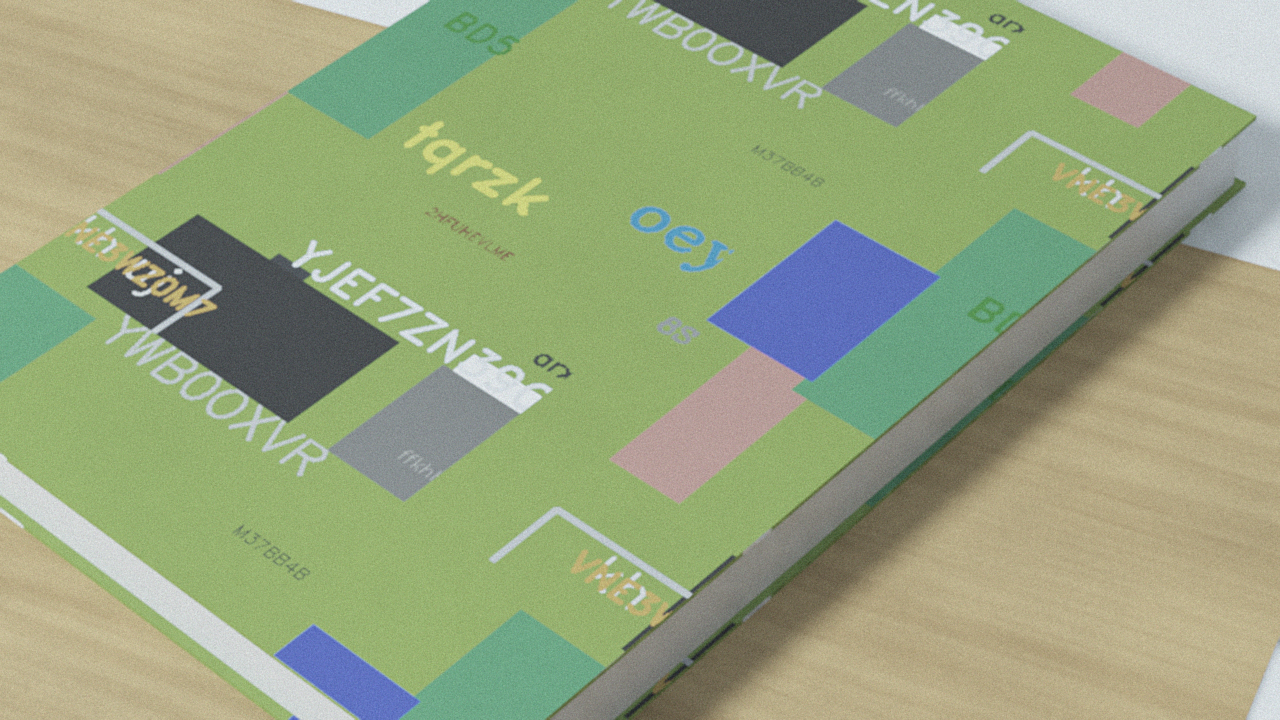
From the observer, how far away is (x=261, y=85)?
556mm

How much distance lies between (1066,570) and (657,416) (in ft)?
0.230

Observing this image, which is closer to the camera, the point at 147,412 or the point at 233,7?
the point at 147,412

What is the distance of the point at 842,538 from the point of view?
465 millimetres

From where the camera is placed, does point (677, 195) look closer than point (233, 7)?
Yes

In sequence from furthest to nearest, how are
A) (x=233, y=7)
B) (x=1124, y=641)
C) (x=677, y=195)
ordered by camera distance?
(x=233, y=7)
(x=677, y=195)
(x=1124, y=641)

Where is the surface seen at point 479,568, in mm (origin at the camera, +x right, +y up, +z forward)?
(-25, -32, 439)

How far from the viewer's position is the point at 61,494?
0.453 meters

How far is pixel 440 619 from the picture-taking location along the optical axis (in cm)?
43.2

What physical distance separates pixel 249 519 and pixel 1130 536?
0.464 feet

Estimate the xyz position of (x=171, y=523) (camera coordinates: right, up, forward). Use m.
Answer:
(-0.073, -0.026, 0.448)

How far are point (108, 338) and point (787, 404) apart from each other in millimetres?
114

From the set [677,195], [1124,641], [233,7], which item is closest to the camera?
[1124,641]

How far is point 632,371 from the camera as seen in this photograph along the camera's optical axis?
0.470 meters

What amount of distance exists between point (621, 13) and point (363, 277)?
8.6 centimetres

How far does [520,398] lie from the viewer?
466mm

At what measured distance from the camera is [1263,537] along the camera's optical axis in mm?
463

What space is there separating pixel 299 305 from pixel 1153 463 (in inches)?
5.73

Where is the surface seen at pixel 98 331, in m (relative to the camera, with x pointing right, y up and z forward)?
(-0.091, 0.005, 0.480)

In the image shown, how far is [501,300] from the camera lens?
48.4 cm

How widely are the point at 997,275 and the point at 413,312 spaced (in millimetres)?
99

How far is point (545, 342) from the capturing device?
47.6 cm
